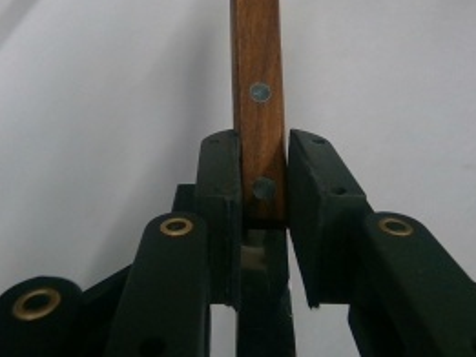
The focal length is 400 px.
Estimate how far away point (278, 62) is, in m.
0.100
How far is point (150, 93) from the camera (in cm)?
16.3
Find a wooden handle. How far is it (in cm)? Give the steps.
Pixel: (256, 59)
Edges: (232, 83), (281, 81)
Size in pixels = √((281 - 232)² + (83 - 81)²) = 49 px
Real size ≈ 1.2 cm
Distance from the camera = focal length · real size / size in pixels = 400 · 1.2 / 49 = 9.8 cm
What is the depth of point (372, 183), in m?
0.156
